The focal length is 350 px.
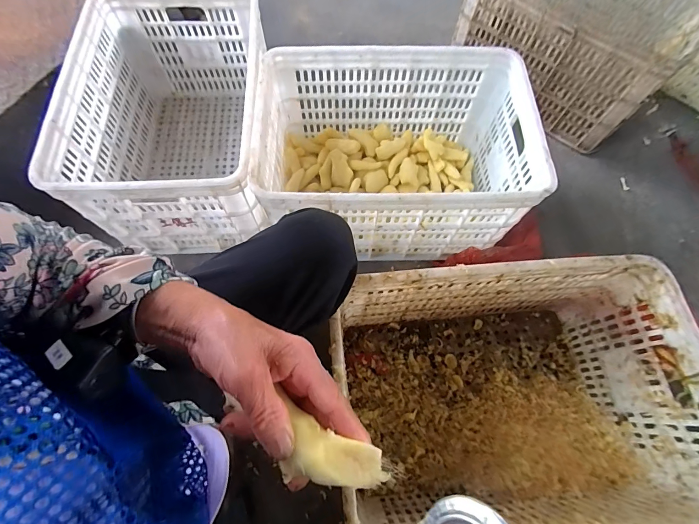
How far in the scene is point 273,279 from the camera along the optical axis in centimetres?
35.7

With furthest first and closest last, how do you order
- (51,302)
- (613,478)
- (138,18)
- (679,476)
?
(138,18) > (613,478) > (679,476) > (51,302)

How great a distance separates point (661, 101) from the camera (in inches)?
40.71

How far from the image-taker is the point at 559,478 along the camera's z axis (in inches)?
21.54

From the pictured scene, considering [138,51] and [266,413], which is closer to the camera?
[266,413]

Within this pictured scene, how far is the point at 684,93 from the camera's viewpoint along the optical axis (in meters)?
1.018

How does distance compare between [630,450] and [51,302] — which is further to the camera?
[630,450]

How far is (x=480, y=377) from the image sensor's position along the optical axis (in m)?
0.719

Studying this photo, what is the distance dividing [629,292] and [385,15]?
1.132 metres

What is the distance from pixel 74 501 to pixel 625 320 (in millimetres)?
741

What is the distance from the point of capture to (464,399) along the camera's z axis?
0.702m

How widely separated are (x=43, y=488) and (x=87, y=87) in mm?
787

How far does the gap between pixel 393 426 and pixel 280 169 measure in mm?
587

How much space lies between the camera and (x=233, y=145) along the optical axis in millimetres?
934

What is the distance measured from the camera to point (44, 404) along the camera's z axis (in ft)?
0.624

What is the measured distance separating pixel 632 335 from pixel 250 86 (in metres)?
0.808

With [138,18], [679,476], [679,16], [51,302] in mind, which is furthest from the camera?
[679,16]

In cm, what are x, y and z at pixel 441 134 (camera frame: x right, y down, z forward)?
(24.0, -33.2, 90.6)

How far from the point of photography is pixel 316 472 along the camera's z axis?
210 mm

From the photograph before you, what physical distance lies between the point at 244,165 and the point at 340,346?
1.125ft

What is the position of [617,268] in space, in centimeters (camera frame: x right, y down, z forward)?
(41.9, 1.1, 54.3)

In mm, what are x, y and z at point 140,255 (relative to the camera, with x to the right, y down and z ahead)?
(-156, -5, 259)

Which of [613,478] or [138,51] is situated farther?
[138,51]
